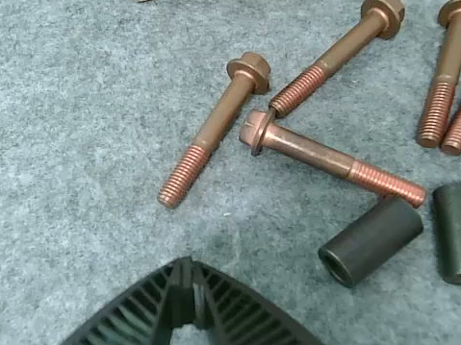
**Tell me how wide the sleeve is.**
0.7in

